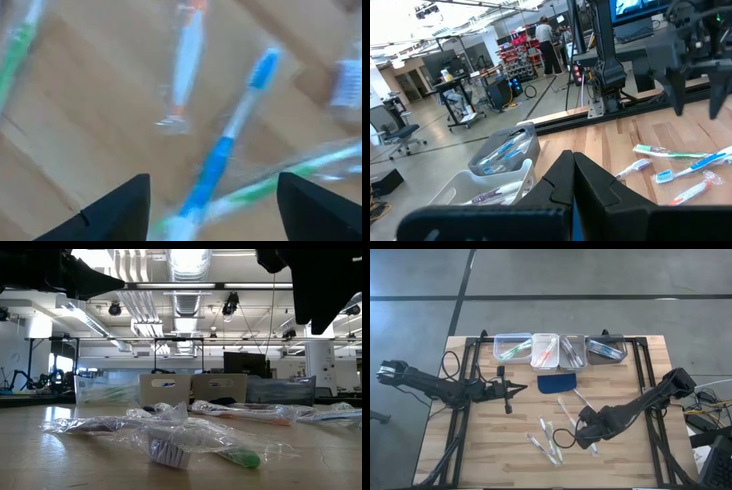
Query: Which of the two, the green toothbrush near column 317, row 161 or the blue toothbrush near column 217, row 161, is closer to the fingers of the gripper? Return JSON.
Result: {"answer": "blue toothbrush"}
